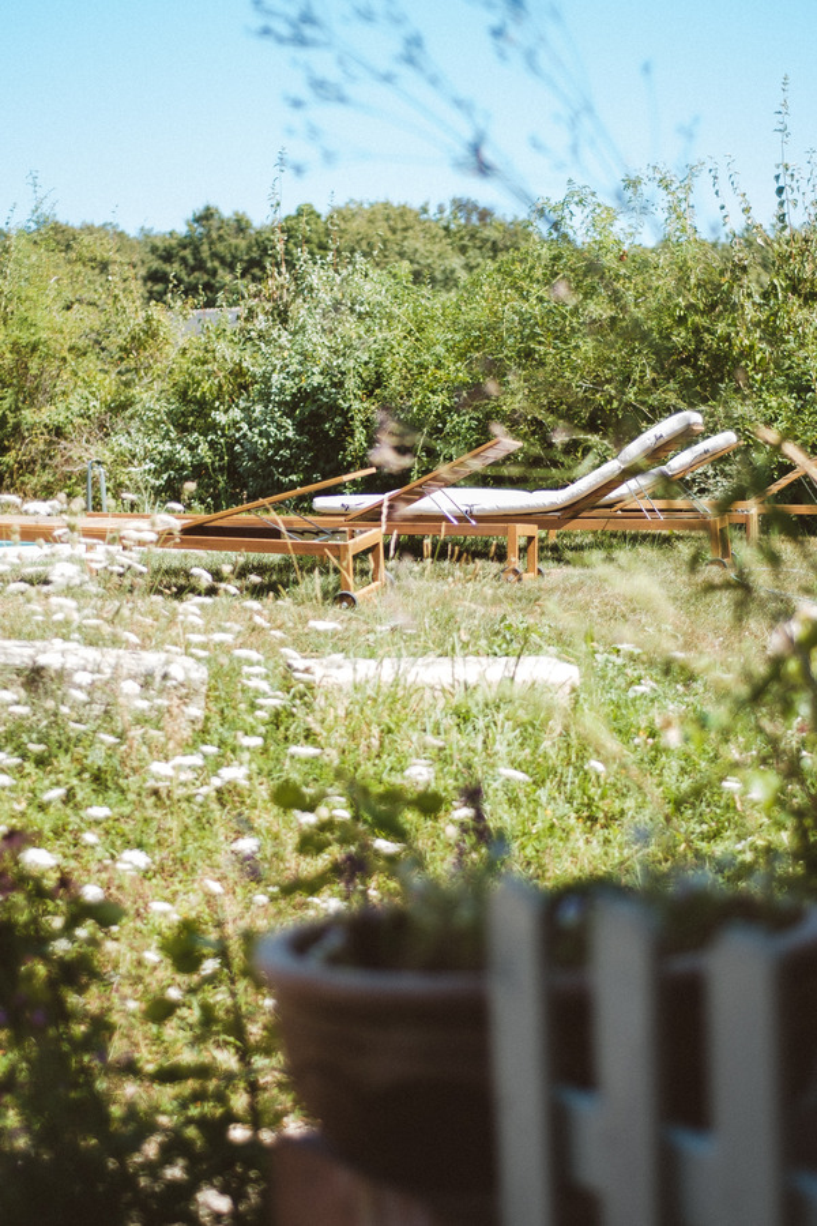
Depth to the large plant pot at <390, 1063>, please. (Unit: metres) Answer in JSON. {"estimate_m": 1.47}
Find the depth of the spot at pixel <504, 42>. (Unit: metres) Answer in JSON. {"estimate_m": 1.63}
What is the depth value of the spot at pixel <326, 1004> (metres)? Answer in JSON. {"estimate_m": 1.48}
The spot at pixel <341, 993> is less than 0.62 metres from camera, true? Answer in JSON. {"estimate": false}
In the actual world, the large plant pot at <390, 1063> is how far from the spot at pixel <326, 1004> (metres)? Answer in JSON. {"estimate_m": 0.08}
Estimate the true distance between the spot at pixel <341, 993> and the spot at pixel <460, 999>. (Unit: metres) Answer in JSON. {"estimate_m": 0.11}
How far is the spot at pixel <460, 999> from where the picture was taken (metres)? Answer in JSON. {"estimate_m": 1.44}
